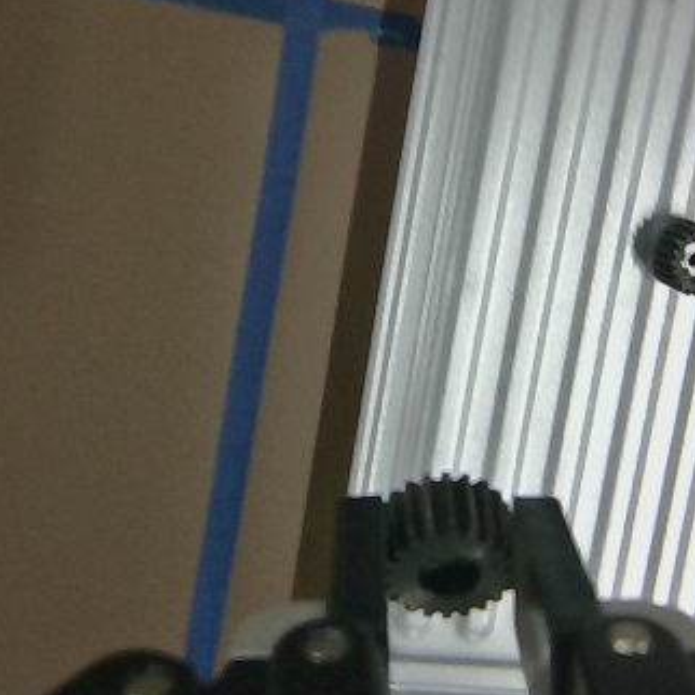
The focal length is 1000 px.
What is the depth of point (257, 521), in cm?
32.5
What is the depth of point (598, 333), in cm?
33.5
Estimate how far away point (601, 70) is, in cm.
32.5
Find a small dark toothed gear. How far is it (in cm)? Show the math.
Pixel: (447, 523)
Edge pixels: (450, 478), (450, 614)
Apparent size = 614 − 478 = 136 px
Actual size ≈ 2.0 cm
Distance from the camera = focal length × actual size / apparent size = 1000 × 2.0 / 136 = 14.7 cm
